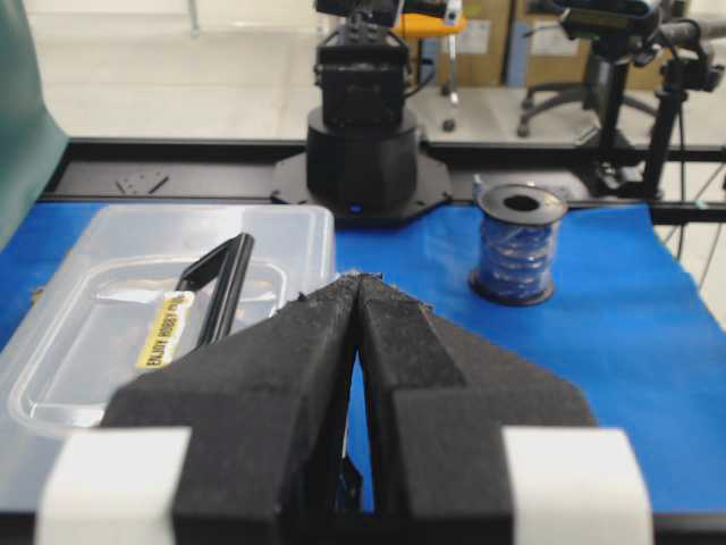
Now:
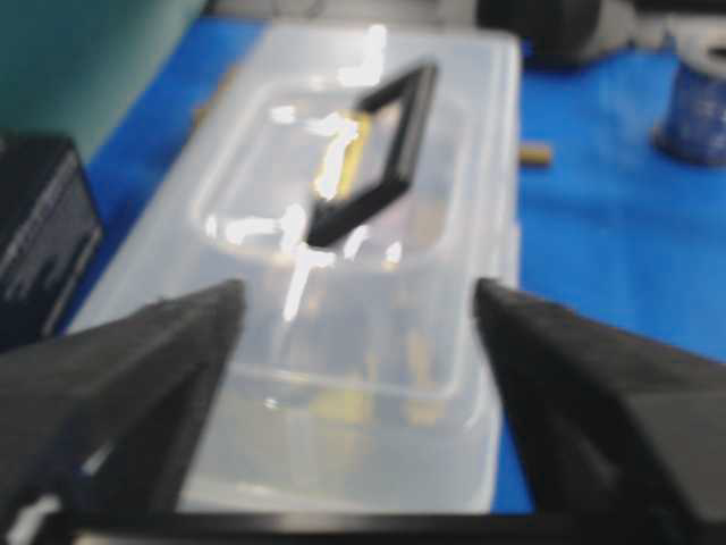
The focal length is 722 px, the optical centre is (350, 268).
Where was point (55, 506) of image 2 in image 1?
on the gripper
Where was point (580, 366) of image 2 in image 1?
on the gripper
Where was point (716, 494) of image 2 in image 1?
on the gripper
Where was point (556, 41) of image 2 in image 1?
[380, 202]
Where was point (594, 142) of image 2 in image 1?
[420, 290]
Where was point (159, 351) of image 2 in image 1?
on the gripper
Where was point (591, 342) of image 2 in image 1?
on the gripper
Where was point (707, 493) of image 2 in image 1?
on the gripper
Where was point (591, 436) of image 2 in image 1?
on the gripper
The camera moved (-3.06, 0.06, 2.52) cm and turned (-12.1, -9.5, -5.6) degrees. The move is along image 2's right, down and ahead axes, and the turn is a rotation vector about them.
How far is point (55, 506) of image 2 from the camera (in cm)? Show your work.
Match in image 1: it moves with the camera, so can't triangulate
Depth by eye ≈ 8.7 cm
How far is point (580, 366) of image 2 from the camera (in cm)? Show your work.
Match in image 1: it moves with the camera, so can't triangulate
Depth by eye ≈ 10.6 cm
